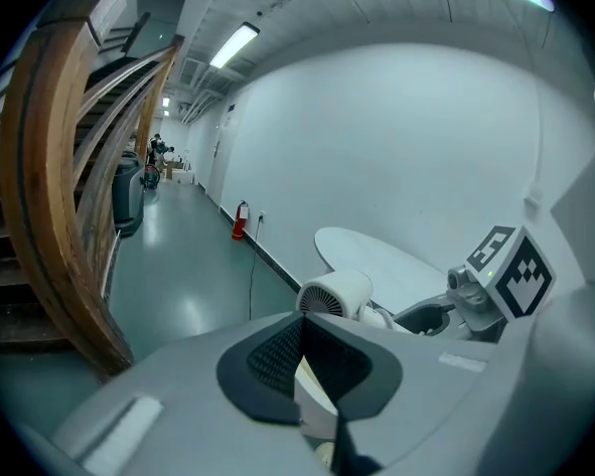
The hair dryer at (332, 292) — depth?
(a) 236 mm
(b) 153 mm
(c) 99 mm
(b)
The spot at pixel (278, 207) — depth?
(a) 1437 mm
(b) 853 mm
(a)
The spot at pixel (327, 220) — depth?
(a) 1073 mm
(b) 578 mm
(a)
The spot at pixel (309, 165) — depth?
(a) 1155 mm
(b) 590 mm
(a)
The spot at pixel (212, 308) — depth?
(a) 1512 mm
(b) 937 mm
(b)
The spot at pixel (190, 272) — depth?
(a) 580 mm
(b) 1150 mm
(b)
